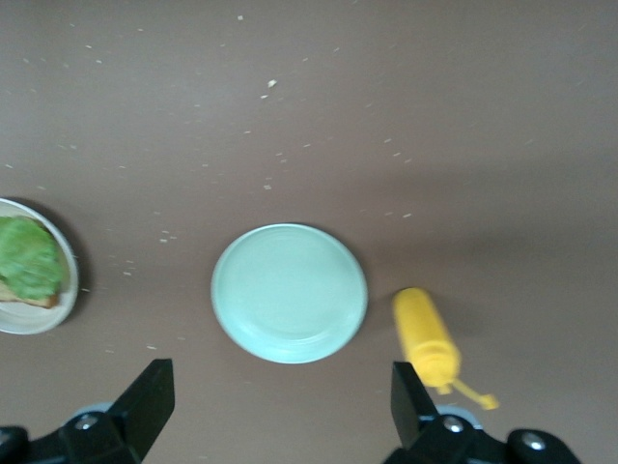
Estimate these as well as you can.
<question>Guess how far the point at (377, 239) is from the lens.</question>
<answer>18.9 inches</answer>
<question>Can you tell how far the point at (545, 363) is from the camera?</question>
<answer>20.1 inches</answer>
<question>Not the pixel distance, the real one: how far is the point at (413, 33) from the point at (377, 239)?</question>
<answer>9.5 inches</answer>
